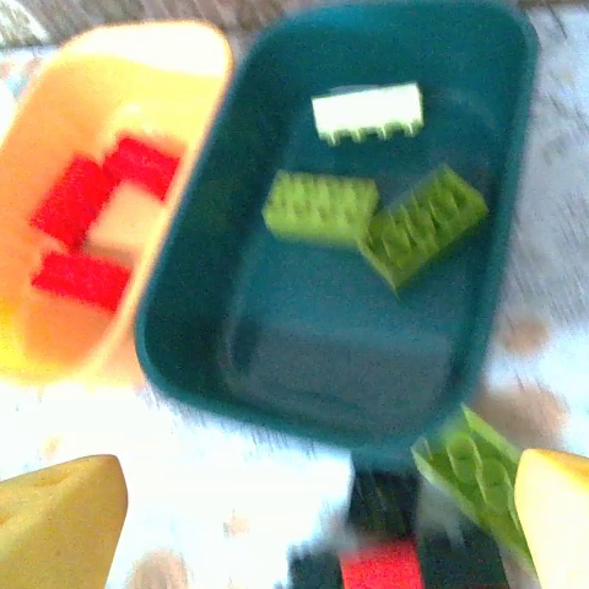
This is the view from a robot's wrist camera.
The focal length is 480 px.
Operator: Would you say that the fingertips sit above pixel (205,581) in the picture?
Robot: Yes.
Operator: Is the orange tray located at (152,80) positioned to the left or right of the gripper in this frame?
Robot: I'm going with left.
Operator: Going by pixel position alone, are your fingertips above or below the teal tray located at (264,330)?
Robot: The fingertips appear below the teal tray located at (264,330) in the photo.
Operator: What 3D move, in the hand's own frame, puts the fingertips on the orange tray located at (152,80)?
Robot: It's 120 mm to the left, 66 mm up and 321 mm forward.
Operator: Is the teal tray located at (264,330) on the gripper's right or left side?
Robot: I'd say left.
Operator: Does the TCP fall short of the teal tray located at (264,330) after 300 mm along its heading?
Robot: no
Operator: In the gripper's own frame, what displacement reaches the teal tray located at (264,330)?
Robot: The hand-frame displacement from the fingertips to the teal tray located at (264,330) is 29 mm to the left, 66 mm down and 176 mm forward.
